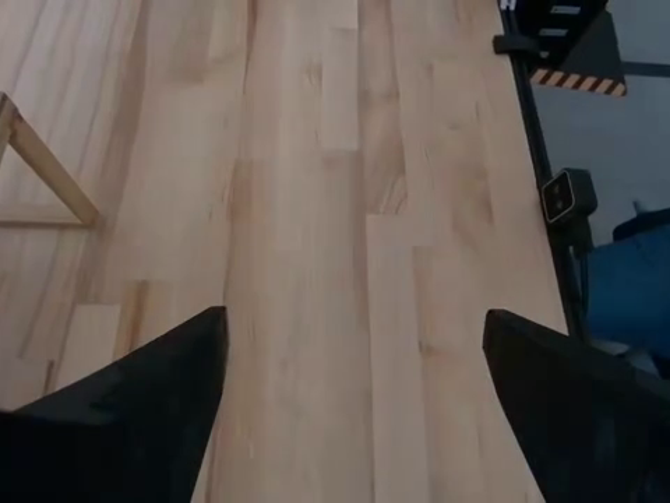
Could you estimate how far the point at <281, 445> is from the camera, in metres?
0.383
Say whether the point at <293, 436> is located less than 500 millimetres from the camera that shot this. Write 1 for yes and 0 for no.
1
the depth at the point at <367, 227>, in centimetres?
47.4
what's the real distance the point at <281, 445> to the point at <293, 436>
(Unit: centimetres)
1.3
